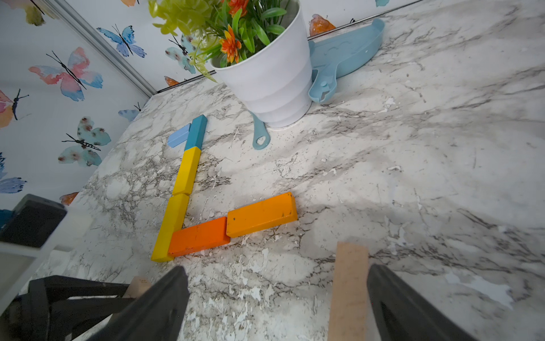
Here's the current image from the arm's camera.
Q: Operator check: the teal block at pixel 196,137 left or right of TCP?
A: Left.
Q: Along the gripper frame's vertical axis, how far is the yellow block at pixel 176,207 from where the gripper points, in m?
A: 0.092 metres down.
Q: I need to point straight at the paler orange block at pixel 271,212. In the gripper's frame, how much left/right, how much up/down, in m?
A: 0.004 metres to the left, then 0.050 metres down.
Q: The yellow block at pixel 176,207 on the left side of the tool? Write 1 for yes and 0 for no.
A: 1
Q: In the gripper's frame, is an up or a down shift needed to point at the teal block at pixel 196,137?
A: Down.
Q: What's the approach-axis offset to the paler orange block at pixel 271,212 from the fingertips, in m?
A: About 0.111 metres.
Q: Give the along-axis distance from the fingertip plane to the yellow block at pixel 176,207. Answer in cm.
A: About 17.3 centimetres.
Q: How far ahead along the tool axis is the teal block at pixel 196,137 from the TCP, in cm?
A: About 29.5 centimetres.
